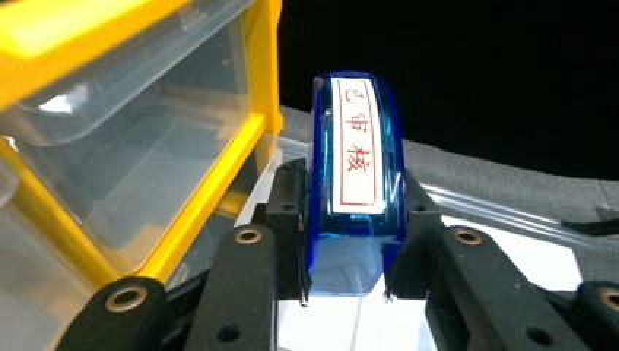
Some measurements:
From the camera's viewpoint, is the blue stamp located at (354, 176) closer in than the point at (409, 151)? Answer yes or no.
Yes.
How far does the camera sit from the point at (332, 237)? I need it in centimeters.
7.5
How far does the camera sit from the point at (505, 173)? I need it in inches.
52.7
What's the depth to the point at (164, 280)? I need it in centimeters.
13.1
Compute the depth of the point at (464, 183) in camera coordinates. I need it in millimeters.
1274
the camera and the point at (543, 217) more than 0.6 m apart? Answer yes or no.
Yes.
